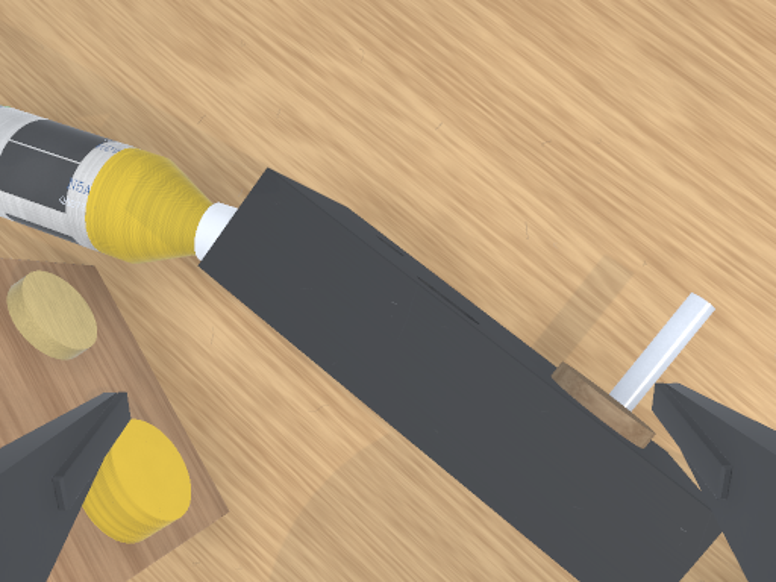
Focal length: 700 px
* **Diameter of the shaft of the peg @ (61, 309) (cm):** 4.3 centimeters
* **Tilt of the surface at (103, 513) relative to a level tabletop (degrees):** 16°
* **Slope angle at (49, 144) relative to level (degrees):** 35°
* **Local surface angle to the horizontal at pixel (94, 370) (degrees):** 90°
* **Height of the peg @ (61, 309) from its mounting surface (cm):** 0.9 centimeters
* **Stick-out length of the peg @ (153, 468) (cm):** 2.0 centimeters
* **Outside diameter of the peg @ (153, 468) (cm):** 4.8 centimeters
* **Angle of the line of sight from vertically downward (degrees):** 12°
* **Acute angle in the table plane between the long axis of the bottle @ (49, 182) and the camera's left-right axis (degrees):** 19°
